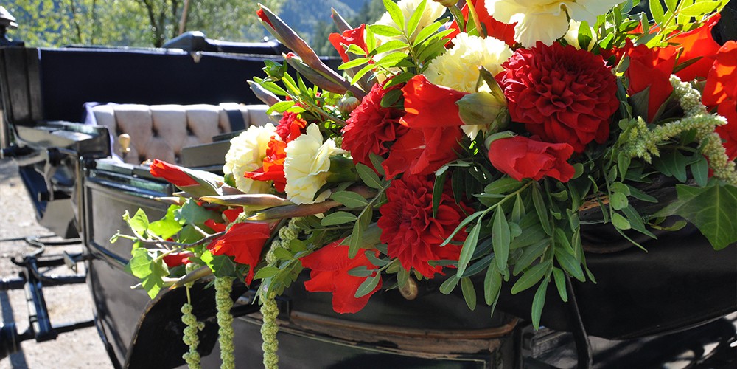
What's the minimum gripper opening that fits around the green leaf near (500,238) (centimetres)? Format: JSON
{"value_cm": 1.4}
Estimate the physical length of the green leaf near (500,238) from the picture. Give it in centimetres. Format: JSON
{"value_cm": 4.6}
